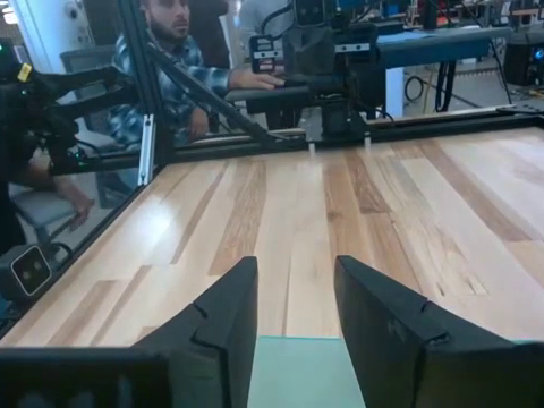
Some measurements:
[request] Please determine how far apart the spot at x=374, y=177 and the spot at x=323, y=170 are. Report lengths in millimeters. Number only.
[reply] 90
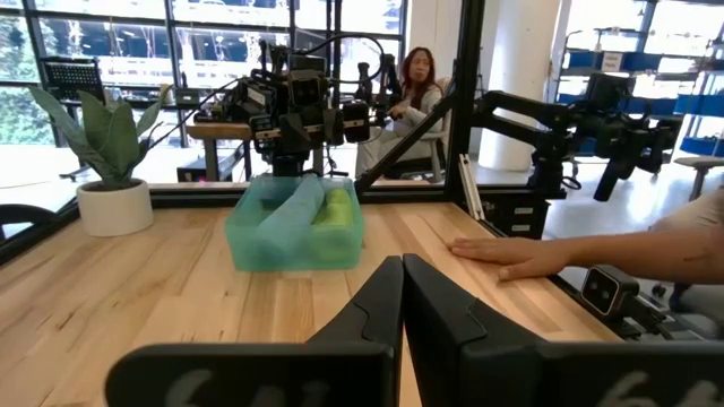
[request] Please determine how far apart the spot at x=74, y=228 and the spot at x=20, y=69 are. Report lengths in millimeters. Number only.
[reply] 3913
